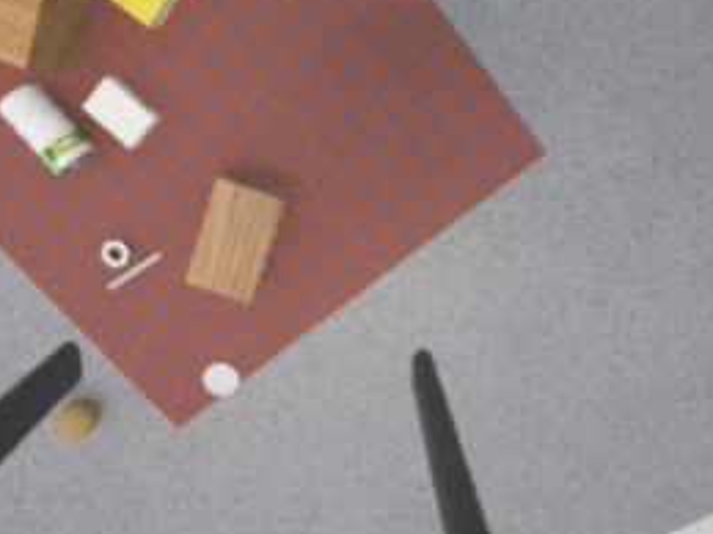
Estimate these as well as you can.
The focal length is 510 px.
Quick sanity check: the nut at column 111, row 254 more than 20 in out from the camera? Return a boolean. false
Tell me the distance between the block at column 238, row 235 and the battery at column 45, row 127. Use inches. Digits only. 5.1
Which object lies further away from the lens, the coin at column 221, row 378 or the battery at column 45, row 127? coin
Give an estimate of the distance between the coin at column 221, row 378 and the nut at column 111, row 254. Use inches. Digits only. 4.5
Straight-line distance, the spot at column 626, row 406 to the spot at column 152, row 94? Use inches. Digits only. 15.1
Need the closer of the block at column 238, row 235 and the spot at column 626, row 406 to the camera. block at column 238, row 235
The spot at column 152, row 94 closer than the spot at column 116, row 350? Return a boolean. true
